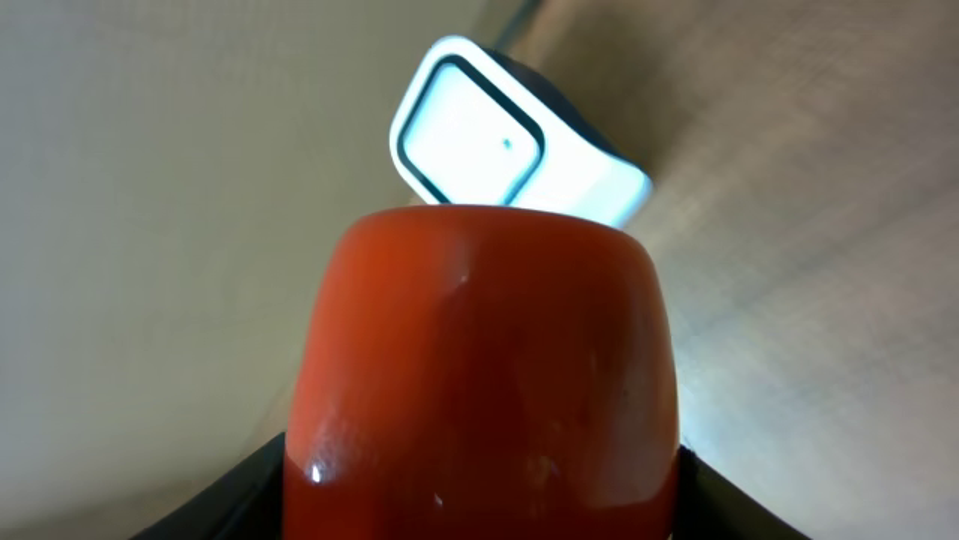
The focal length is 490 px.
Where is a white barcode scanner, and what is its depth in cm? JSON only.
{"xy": [495, 143], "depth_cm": 25.1}
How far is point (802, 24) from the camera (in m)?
0.212
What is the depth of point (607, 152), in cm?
23.3
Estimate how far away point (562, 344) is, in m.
0.068
